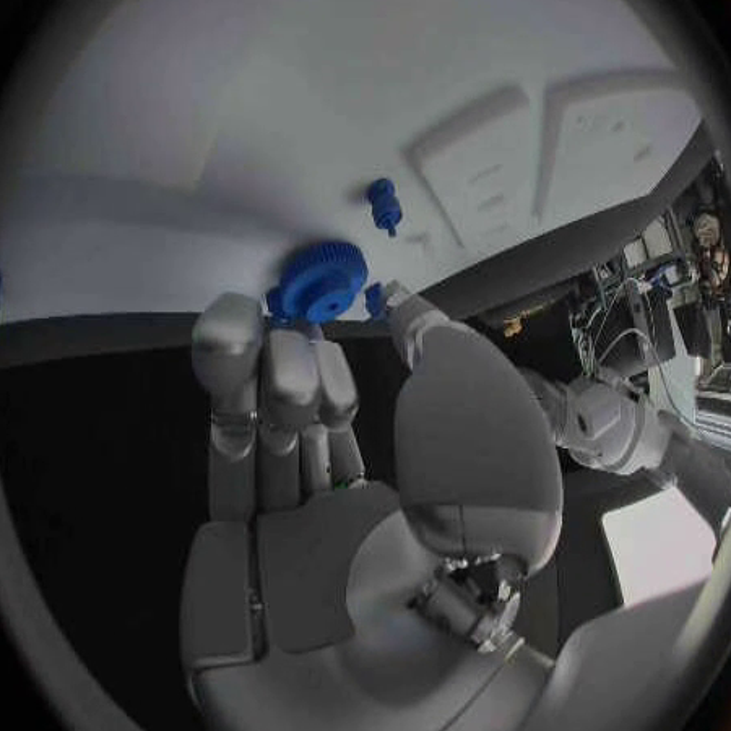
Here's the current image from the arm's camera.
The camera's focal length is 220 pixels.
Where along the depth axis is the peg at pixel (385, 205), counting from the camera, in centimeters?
Looks like 8.4 centimeters.
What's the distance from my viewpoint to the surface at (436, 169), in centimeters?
Its depth is about 7.5 centimeters.
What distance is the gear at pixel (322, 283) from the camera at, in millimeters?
About 126 millimeters.
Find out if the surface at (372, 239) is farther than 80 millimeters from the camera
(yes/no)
Yes
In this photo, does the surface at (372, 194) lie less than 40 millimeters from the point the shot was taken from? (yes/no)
No
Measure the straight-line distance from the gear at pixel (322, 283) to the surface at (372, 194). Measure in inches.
2.1 inches or so.
